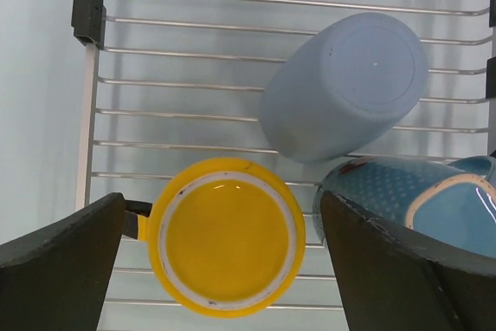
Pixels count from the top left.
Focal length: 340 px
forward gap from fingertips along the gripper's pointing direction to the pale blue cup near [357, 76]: 46mm
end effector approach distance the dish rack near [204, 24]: 201mm
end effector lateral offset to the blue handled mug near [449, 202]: right 106mm
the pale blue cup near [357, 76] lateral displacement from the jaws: right 62mm
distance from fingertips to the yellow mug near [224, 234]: 33mm
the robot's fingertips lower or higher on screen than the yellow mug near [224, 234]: higher
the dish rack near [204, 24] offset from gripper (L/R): left 17mm
